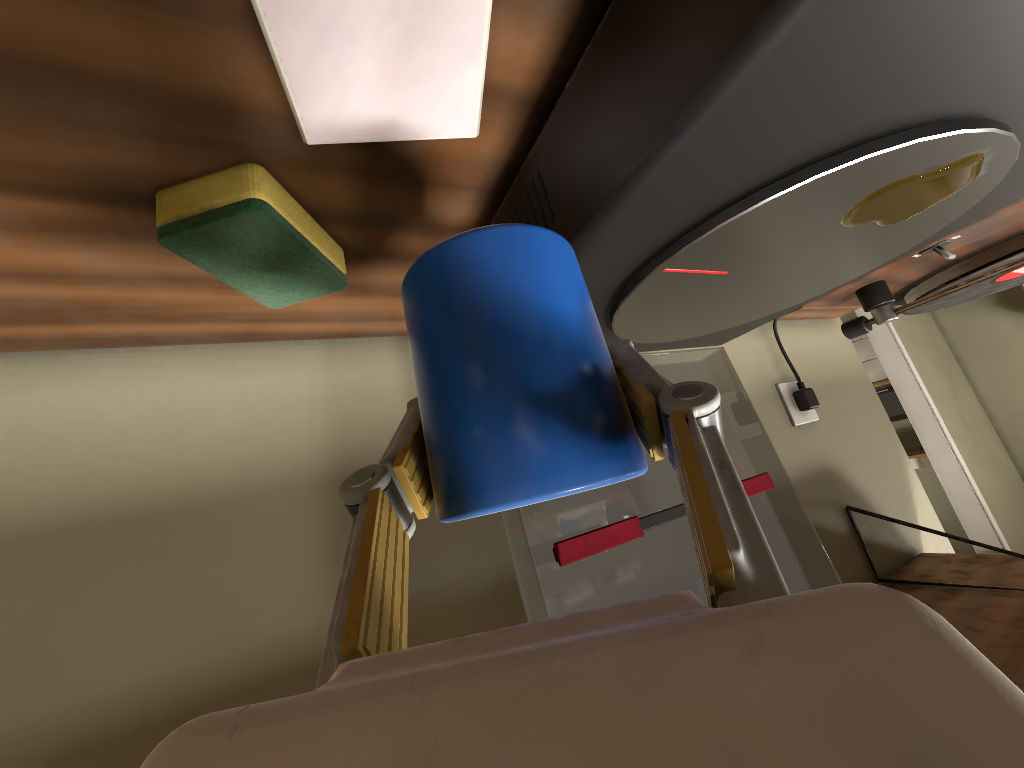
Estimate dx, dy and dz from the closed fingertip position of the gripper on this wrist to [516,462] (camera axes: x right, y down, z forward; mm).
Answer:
(-4, 13, -55)

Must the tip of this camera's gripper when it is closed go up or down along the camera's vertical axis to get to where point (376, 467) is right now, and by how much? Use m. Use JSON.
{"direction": "down", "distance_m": 0.018}

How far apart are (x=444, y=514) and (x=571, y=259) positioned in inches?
4.03

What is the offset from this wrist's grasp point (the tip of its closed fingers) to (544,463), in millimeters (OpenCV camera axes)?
(4, 13, -56)

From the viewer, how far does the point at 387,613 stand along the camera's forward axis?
0.094 metres

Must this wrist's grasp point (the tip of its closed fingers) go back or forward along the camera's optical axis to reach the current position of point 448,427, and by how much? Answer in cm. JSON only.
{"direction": "back", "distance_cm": 4.2}

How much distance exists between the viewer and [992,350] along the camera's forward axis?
2964 millimetres

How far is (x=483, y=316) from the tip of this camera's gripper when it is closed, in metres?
0.054

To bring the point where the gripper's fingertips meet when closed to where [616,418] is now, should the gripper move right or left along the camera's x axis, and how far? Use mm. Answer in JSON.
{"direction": "right", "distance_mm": 29}

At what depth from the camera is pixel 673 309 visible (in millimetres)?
314

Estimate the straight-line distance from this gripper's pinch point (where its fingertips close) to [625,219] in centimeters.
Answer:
10.9

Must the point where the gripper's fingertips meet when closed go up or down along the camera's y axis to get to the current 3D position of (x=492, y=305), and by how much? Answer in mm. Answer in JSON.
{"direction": "up", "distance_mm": 36}

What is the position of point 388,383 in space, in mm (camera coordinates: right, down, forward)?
(-140, -1, 457)

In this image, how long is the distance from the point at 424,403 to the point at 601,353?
65 mm

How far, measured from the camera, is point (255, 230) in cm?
22.7

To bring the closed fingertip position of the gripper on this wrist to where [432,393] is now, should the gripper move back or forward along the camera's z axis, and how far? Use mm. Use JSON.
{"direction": "back", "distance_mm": 35}

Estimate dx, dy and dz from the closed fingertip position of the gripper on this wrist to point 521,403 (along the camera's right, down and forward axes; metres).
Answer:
(-0.002, -0.004, -0.050)

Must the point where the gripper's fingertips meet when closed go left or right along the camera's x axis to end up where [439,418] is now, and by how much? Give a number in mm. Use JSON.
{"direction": "left", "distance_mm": 29}

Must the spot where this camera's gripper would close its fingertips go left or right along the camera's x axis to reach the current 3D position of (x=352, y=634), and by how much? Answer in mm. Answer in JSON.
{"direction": "left", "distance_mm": 36}

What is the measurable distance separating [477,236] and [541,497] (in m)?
0.088
